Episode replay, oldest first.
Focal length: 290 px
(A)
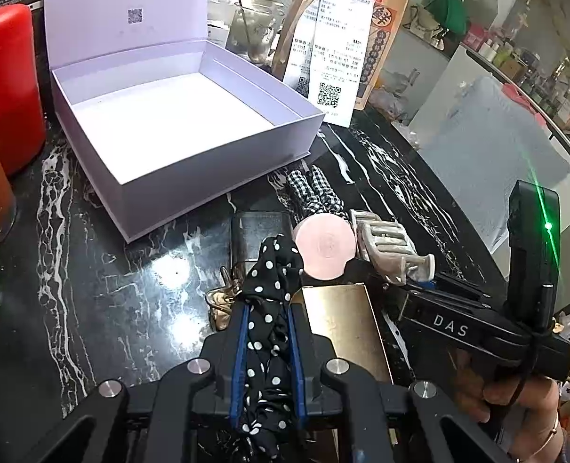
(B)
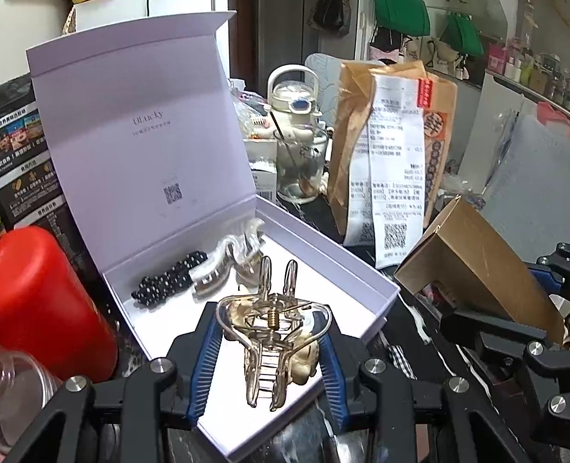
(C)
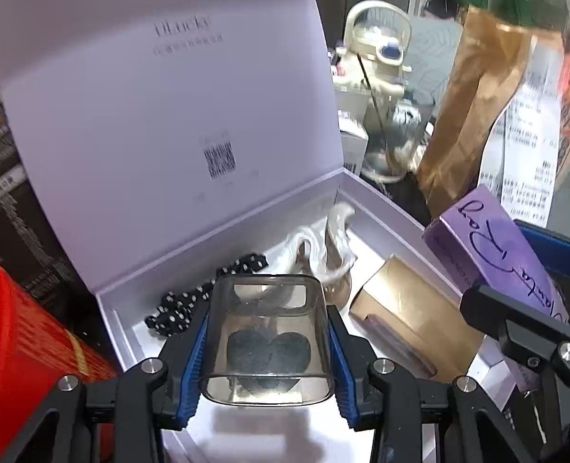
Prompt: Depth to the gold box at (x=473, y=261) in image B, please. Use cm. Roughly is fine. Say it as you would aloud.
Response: Ten centimetres.

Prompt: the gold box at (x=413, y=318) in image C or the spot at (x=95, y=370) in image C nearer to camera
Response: The spot at (x=95, y=370) in image C.

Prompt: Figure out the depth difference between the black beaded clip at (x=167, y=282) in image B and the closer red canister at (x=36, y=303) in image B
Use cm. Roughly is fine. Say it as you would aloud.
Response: Seventeen centimetres.

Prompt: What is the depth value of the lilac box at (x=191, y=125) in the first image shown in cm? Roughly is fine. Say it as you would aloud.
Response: Twenty-nine centimetres.

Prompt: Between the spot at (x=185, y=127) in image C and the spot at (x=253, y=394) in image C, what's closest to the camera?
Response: The spot at (x=253, y=394) in image C.

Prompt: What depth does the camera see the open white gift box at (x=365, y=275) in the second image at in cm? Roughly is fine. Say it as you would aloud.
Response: Thirty centimetres.

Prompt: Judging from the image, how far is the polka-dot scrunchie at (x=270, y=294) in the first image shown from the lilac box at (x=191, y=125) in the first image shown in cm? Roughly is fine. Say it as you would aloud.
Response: Twenty-five centimetres.

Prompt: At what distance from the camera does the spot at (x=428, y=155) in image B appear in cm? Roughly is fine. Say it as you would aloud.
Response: Thirty-five centimetres.

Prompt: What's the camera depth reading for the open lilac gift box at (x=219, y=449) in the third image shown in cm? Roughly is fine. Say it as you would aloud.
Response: Fourteen centimetres.

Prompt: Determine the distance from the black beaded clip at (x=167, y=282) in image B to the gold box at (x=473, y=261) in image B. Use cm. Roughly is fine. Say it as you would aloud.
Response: Thirty centimetres.

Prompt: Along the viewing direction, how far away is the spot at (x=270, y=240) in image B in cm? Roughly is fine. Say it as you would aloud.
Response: Forty centimetres.

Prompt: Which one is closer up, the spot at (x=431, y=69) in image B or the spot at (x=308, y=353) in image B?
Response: The spot at (x=308, y=353) in image B.

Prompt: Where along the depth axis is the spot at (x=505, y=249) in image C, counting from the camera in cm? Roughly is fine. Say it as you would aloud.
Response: Ten centimetres.

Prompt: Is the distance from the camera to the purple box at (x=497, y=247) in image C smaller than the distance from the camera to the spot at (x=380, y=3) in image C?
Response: Yes.

